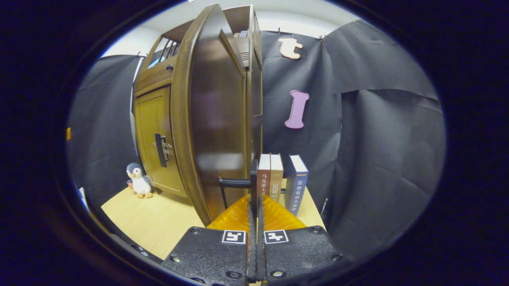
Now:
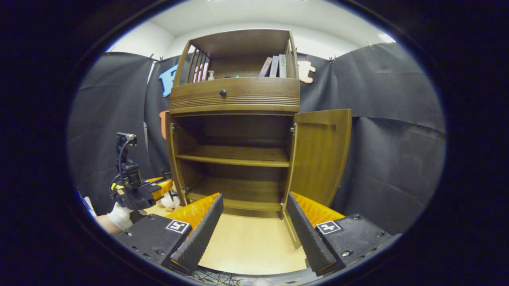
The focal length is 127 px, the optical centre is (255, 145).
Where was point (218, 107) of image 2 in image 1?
[165, 81]
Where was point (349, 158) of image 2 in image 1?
[351, 143]
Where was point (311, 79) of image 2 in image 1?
[297, 55]
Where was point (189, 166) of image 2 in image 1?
hidden
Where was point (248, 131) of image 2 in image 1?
hidden
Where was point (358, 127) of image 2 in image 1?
[359, 102]
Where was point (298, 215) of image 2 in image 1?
on the gripper
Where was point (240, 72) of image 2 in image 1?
hidden
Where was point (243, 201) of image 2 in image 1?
hidden
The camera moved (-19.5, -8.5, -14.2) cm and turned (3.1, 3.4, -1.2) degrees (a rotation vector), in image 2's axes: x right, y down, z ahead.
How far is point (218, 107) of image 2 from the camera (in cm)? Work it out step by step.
In image 1: (165, 81)
Lens distortion: too large to triangulate
Depth ≈ 45.4 cm
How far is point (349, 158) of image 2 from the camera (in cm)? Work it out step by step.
In image 1: (351, 143)
Lens distortion: too large to triangulate
Depth ≈ 85.4 cm
